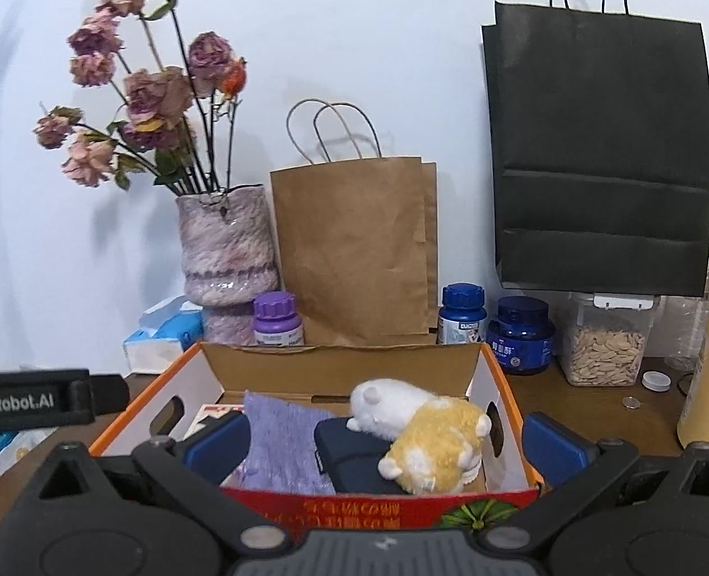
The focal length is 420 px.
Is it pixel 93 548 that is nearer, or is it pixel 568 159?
pixel 93 548

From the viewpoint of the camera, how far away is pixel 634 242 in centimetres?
36.9

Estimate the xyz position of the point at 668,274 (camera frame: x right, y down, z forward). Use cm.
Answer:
(33.9, -2.1, 36.0)

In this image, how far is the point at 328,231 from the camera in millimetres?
509

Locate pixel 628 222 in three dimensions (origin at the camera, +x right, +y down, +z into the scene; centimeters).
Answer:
(28.6, -7.5, 36.9)

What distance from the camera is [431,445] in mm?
257

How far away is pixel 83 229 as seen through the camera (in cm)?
72.0

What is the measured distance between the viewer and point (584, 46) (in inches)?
13.48

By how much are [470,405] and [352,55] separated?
0.463 m

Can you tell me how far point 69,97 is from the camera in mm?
647

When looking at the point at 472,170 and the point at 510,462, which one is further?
the point at 472,170

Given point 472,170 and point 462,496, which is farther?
point 472,170

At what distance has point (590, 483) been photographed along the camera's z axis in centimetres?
6.4

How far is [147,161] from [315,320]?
12.54 inches

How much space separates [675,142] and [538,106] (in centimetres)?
15.8

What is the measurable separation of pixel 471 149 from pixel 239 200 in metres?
0.298

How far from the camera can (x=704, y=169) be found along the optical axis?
317 mm
